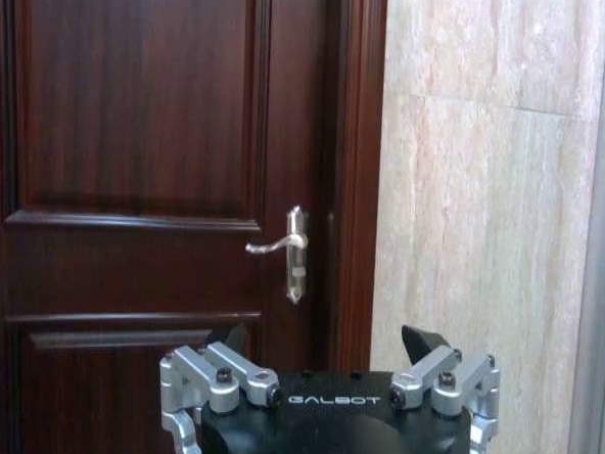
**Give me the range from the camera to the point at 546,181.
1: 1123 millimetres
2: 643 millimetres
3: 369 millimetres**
2

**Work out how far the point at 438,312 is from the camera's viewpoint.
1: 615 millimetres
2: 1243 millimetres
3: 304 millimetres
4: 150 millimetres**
1

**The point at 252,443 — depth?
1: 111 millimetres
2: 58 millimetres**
1

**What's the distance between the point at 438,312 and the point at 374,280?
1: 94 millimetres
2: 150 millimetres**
2

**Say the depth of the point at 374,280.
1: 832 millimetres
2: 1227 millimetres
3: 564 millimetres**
3

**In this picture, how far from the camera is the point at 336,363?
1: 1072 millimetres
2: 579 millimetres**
2

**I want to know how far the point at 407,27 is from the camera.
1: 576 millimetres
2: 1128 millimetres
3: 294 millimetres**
1

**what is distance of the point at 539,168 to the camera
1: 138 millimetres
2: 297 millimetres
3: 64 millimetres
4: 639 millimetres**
4

